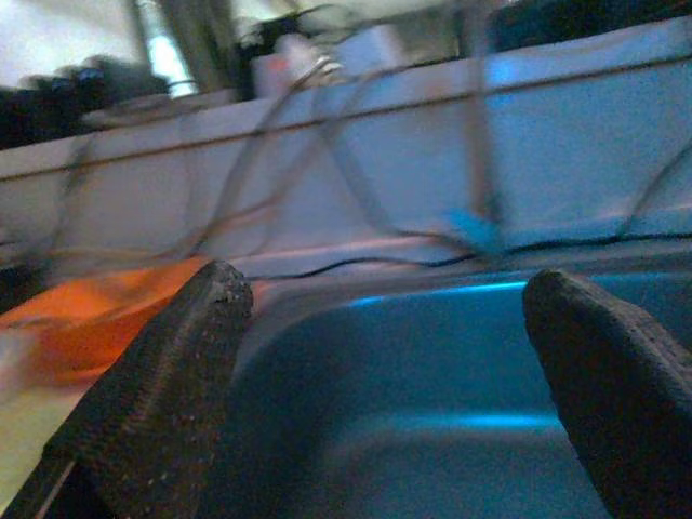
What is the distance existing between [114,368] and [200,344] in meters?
0.014

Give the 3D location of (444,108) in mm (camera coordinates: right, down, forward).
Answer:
(106, -171, 492)

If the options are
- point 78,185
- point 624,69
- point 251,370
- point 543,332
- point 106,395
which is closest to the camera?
point 106,395

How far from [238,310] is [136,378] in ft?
0.107

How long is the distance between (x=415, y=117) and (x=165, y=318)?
0.474 meters

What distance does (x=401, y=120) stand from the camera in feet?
1.657

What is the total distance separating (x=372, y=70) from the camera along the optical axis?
1.561 ft

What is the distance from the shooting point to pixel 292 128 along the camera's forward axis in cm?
52.4

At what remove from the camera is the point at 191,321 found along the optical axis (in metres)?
0.074

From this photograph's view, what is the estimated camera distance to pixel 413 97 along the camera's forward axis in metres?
0.488

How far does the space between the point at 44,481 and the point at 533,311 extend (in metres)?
0.091

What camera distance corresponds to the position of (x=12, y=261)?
0.626 meters

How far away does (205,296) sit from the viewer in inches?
3.19

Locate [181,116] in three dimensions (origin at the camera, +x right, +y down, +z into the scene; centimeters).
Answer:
(-21.2, -17.9, 53.8)

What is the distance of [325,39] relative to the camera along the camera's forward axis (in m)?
0.550

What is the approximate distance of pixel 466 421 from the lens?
0.487 m

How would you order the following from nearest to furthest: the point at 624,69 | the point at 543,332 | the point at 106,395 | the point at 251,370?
the point at 106,395
the point at 543,332
the point at 251,370
the point at 624,69

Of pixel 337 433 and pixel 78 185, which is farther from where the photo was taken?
pixel 78 185

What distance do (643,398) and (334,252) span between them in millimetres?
519

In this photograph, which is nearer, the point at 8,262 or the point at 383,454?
the point at 383,454

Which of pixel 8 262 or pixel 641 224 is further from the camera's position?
pixel 8 262

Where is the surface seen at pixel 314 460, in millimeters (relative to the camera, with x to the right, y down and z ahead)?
(-37, 203, 438)
